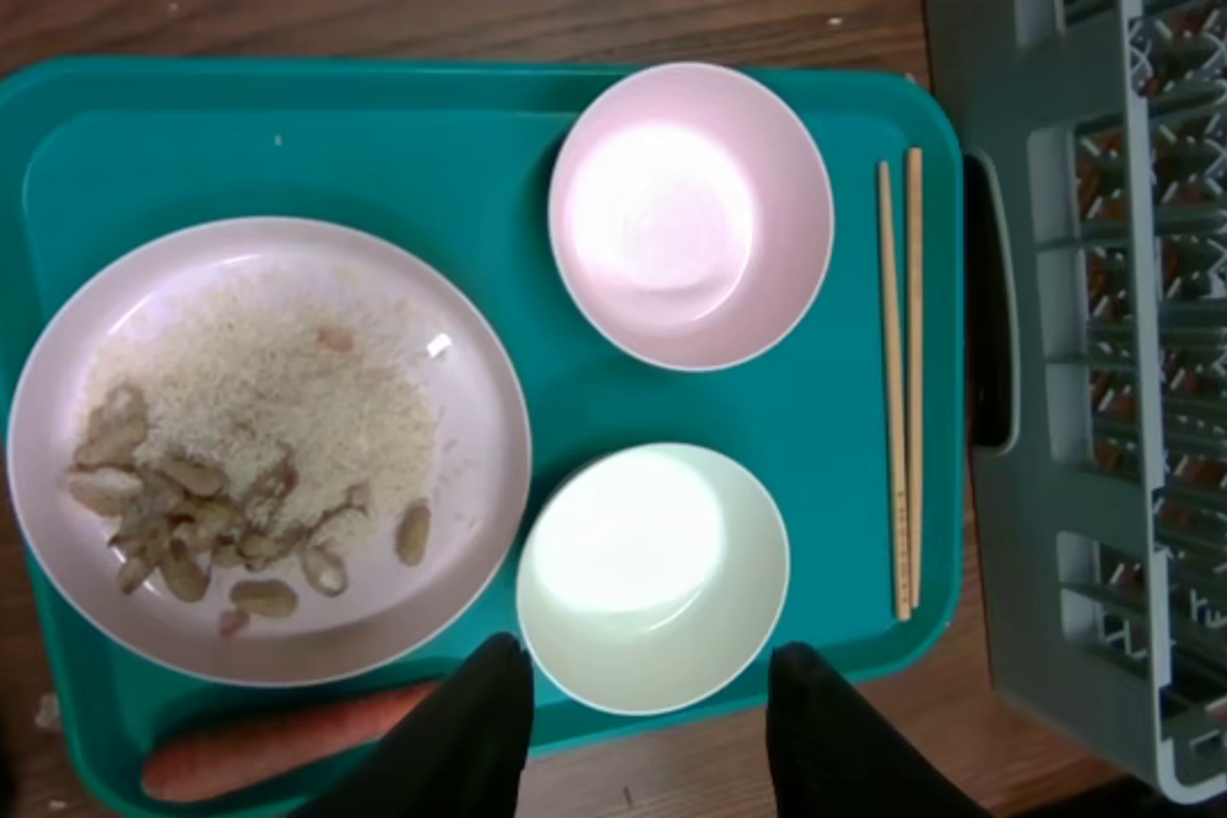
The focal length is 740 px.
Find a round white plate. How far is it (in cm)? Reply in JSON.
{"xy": [348, 632], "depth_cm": 31.4}
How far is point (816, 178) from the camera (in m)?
0.306
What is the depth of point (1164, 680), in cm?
33.0
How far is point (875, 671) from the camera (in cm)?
38.7
